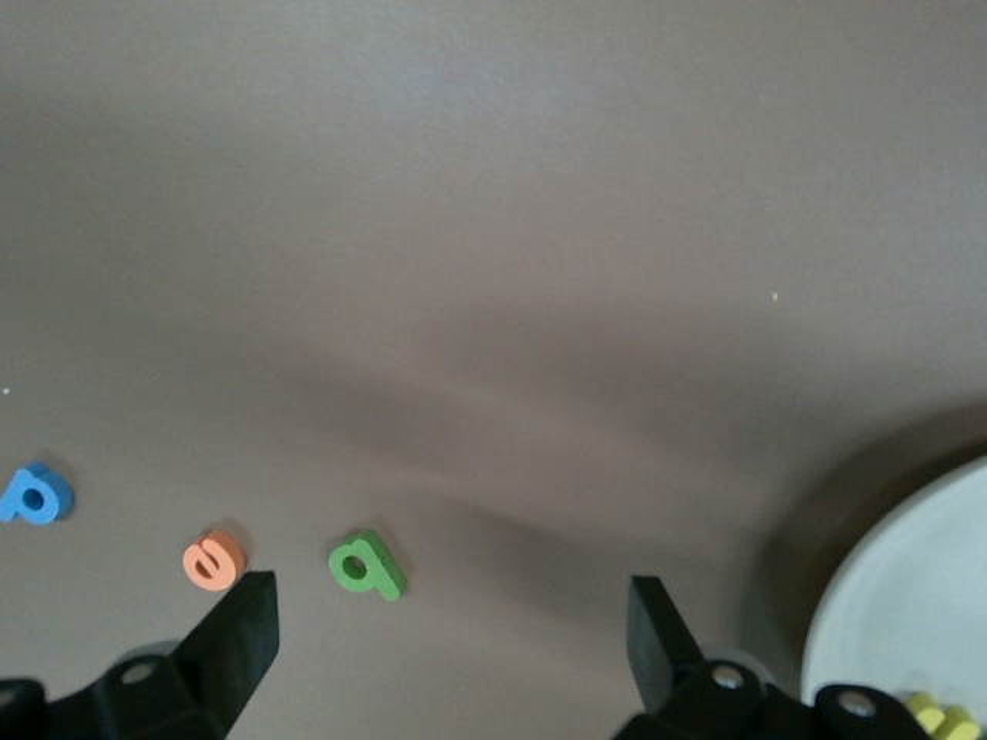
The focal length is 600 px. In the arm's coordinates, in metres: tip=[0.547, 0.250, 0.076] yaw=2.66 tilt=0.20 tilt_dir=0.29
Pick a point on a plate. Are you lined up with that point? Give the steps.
Plate: pixel (899, 623)
Spot straight below the gripper: (497, 469)
Offset right in the picture ~ 0.158 m
Offset up in the picture ~ -0.055 m
Picture right, in the arm's axes = (cos(yaw), sin(yaw)) = (cos(2.66), sin(2.66)) = (-0.886, 0.463)
Picture up, in the arm's axes = (-sin(yaw), cos(yaw)) = (-0.463, -0.886)
Move = offset right * picture right + offset up * picture up = 0.158 * (-0.886, 0.463) + (-0.055) * (-0.463, -0.886) = (-0.115, 0.122) m
New position = tip + move = (0.547, 0.250) + (-0.115, 0.122) = (0.432, 0.372) m
Distance to move = sqrt((-0.115)**2 + 0.122**2) = 0.168 m
Lined up (within 0.02 m)? 0.168 >= 0.02, so no
